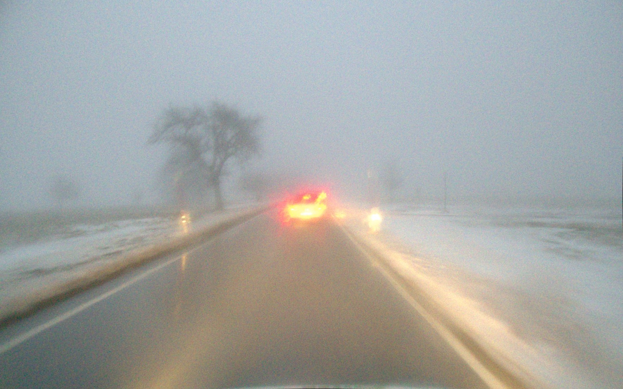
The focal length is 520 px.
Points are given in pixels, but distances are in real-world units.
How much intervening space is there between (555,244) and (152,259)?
1148cm

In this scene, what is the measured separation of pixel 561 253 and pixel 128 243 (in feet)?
40.3

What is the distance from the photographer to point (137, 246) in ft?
47.8

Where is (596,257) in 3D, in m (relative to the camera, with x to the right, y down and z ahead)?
(6.90, 1.55, 12.91)

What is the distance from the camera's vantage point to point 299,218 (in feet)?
78.9

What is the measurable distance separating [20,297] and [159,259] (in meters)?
5.01

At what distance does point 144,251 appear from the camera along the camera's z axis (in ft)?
42.1

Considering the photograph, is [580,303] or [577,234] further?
[577,234]

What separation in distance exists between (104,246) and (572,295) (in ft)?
39.6

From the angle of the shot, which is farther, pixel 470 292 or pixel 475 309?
pixel 470 292

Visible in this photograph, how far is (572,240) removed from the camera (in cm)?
1664

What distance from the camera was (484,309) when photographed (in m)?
6.99

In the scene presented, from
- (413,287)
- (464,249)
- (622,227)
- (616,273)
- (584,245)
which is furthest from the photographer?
(622,227)

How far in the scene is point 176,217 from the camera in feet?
96.4

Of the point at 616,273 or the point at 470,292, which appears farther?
the point at 616,273

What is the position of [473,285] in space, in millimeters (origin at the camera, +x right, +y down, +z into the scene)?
(2589, 1472, 8629)

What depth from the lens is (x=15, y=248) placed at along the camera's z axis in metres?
17.0

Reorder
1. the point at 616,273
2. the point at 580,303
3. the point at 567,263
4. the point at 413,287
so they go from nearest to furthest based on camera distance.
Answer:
the point at 580,303
the point at 413,287
the point at 616,273
the point at 567,263

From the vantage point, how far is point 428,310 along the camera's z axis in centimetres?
698

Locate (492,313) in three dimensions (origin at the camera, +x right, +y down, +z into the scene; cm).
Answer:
(227, 151, 676)

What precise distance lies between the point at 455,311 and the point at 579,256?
7635mm

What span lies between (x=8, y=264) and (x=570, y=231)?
18.3 metres

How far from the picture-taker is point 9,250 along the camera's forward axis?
54.7ft
